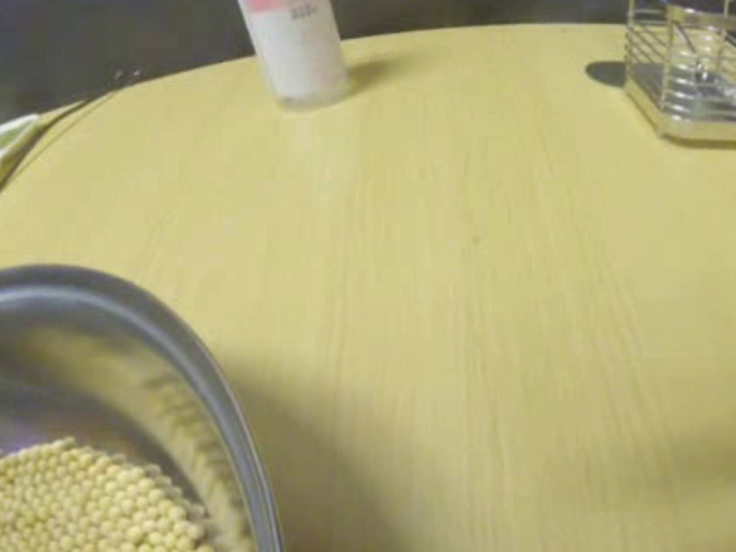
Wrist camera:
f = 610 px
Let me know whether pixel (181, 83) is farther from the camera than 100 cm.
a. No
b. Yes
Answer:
a. No
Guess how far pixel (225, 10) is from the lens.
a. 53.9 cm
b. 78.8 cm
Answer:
a. 53.9 cm
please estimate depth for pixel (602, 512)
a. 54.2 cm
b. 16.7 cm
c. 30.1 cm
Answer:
b. 16.7 cm
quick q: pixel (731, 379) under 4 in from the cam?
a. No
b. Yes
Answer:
a. No
